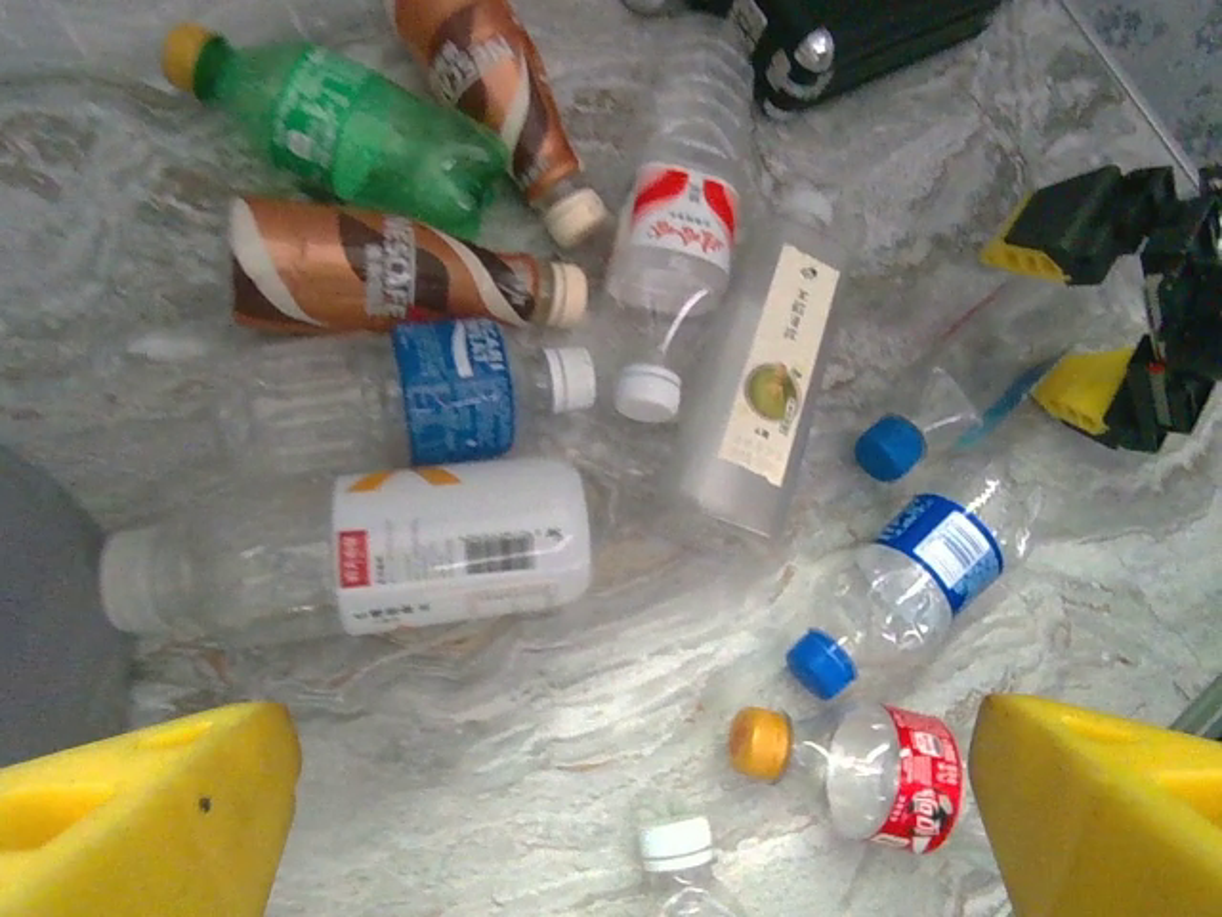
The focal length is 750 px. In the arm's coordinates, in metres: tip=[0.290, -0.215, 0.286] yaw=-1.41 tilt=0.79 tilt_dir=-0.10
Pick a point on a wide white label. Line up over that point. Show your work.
Wide white label: at (461, 547)
Spot straight below the gripper: (485, 710)
Error right in the picture ≈ -0.017 m
Error up in the picture ≈ 0.062 m
Picture right, in the arm's axes = (cos(yaw), sin(yaw)) = (cos(-1.41), sin(-1.41)) = (0.160, -0.987)
Picture up, in the arm's axes = (-sin(yaw), cos(yaw)) = (0.987, 0.160)
Move = error right × picture right + error up × picture up = -0.017 × (0.160, -0.987) + 0.062 × (0.987, 0.160) = (0.058, 0.027) m
New position = tip + move = (0.290, -0.215) + (0.058, 0.027) = (0.348, -0.188) m
Distance to move = √(0.058² + 0.027²) = 0.064 m
Lined up already (within 0.02 m)? 0.064 ≥ 0.02, so no
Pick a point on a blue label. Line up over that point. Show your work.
Blue label: at (453, 392)
Spot straight below the gripper: (485, 710)
Error right in the picture ≈ -0.025 m
Error up in the picture ≈ 0.127 m
Picture right, in the arm's axes = (cos(yaw), sin(yaw)) = (cos(-1.41), sin(-1.41)) = (0.160, -0.987)
Picture up, in the arm's axes = (-sin(yaw), cos(yaw)) = (0.987, 0.160)
Move = error right × picture right + error up × picture up = -0.025 × (0.160, -0.987) + 0.127 × (0.987, 0.160) = (0.121, 0.045) m
New position = tip + move = (0.290, -0.215) + (0.121, 0.045) = (0.411, -0.170) m
Distance to move = √(0.121² + 0.045²) = 0.129 m
Lined up already (within 0.02 m)? 0.129 ≥ 0.02, so no
